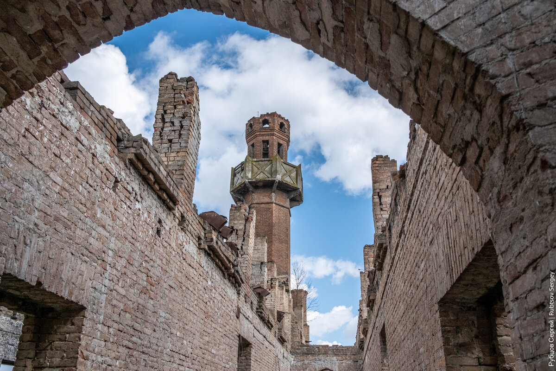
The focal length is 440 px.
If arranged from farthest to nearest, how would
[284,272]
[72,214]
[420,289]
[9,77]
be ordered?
[284,272] > [420,289] > [72,214] > [9,77]

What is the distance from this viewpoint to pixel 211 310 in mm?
8445

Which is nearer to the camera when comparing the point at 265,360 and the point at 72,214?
the point at 72,214

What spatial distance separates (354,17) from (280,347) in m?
16.5

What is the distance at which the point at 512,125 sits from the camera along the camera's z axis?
206cm

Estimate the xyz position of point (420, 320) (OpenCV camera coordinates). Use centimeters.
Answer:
(178, 169, 545)

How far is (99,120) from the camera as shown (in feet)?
16.2

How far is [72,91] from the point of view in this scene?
4539mm

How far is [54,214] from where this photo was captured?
4.04 m

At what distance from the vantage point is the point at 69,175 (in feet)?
14.1

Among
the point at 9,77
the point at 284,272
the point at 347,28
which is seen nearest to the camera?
the point at 347,28

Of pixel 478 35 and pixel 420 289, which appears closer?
pixel 478 35

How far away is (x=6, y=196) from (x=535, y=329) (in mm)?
3749

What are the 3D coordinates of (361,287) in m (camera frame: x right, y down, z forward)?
(3.62, 4.42, 18.84)

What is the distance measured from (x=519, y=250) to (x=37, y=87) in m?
4.02

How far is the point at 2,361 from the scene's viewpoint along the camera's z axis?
24.7ft

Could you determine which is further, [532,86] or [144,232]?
[144,232]

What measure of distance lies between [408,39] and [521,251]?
4.19 ft

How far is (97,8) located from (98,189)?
2.23m

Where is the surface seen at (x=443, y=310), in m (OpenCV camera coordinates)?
(1.67, 1.26, 4.40)

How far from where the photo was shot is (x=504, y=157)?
7.23 feet

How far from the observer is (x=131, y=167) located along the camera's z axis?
18.2ft

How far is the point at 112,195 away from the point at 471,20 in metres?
4.16
